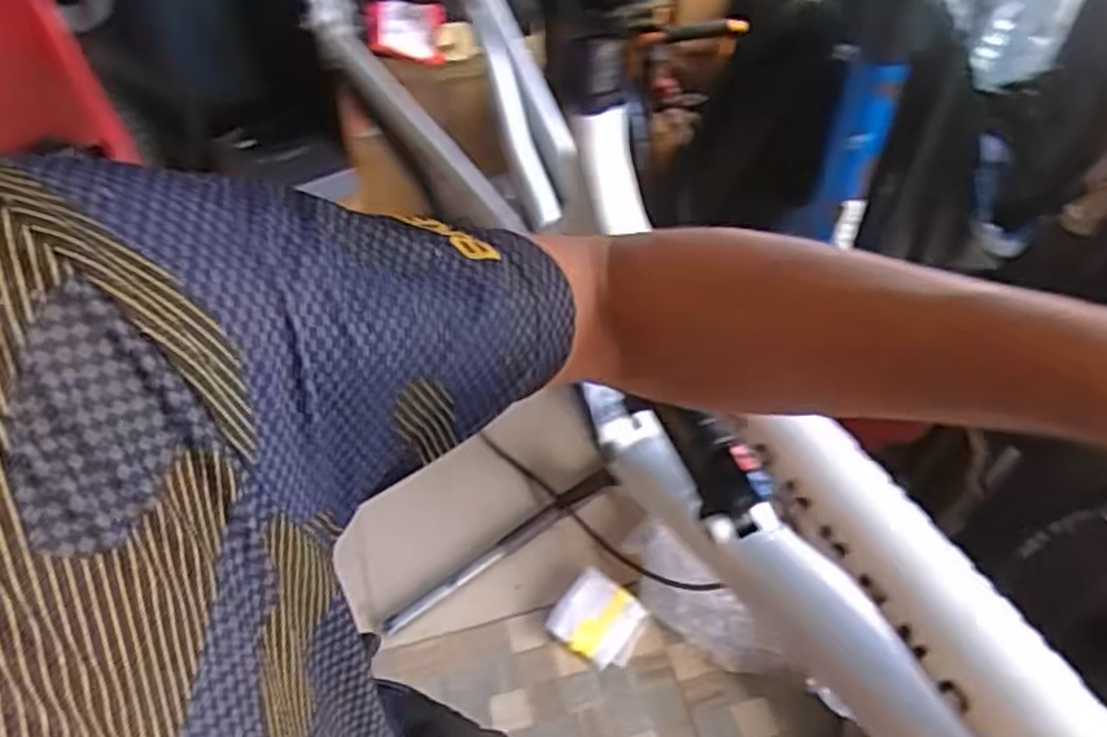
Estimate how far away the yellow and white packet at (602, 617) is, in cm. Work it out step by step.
Endpoints: (559, 599), (633, 650)
Real span ~ 16.4 cm
Span in the image = sqrt((633 - 559)**2 + (650 - 599)**2) = 90 px
Focal length ~ 830 px
Depth = focal length * real span / span in the image = 830 * 16.4 / 90 = 151.2 cm
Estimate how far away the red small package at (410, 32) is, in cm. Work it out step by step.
Endpoints: (365, 23), (446, 23)
Real span ~ 16.3 cm
Span in the image = 446 - 365 = 81 px
Depth = focal length * real span / span in the image = 830 * 16.3 / 81 = 167.0 cm
